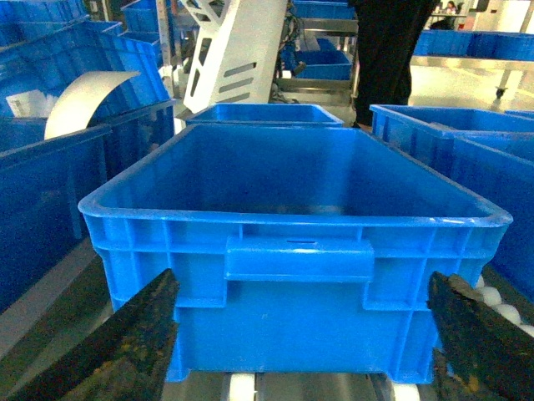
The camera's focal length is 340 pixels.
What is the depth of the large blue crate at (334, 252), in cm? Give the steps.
Actual size ≈ 29.2 cm
Endpoints: (96, 251), (492, 254)
Size in pixels = √((492 − 96)² + (254 − 251)²) = 396 px
Depth = focal length × actual size ÷ size in pixels = 340 × 29.2 ÷ 396 = 25.1 cm
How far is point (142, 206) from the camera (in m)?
0.334
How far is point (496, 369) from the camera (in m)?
0.071
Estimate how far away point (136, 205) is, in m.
0.318
